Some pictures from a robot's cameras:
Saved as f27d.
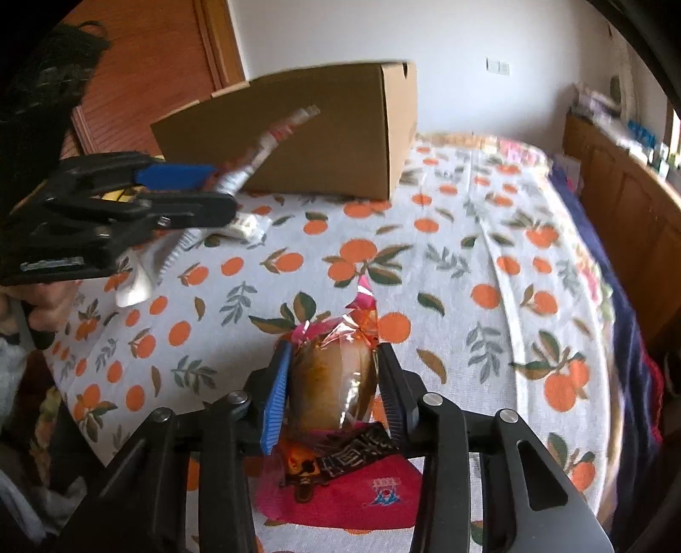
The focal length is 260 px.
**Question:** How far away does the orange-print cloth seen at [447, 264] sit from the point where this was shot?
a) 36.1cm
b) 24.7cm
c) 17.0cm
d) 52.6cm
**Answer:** c) 17.0cm

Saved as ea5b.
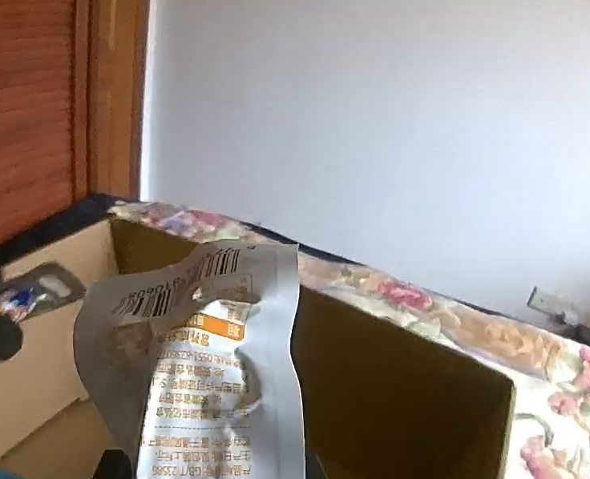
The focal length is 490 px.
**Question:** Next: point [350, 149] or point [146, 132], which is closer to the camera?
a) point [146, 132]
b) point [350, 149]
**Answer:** b) point [350, 149]

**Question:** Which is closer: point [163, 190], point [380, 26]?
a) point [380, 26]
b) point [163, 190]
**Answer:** a) point [380, 26]

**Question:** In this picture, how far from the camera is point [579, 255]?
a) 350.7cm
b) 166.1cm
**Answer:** b) 166.1cm

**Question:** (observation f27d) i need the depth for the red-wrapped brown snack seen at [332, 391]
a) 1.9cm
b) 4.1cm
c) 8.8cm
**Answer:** c) 8.8cm

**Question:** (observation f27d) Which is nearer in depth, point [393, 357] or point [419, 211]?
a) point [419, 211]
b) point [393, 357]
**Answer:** b) point [393, 357]

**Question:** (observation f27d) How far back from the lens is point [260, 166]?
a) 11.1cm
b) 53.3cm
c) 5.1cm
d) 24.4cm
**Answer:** d) 24.4cm

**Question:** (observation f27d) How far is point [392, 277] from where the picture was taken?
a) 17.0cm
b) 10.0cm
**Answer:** a) 17.0cm

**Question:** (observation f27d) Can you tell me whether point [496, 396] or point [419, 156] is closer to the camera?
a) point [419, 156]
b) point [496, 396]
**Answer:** b) point [496, 396]

